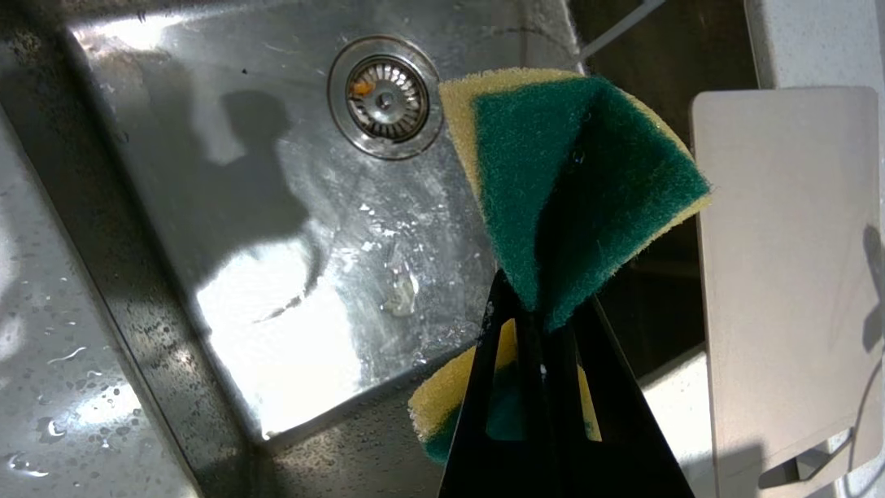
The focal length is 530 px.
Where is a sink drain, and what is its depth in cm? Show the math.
Position in the image: (384, 104)
Edge pixels: (374, 36), (393, 159)
Size in pixels = √((393 − 374)² + (159 − 36)²) = 124 px
Real size ≈ 11.7 cm
Distance = focal length × real size ÷ size in pixels = 530 × 11.7 ÷ 124 = 50.0 cm
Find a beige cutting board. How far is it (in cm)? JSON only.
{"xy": [786, 141], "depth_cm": 45.5}
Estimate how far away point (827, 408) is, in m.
0.521
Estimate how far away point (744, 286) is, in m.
0.455
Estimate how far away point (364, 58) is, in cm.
50.6
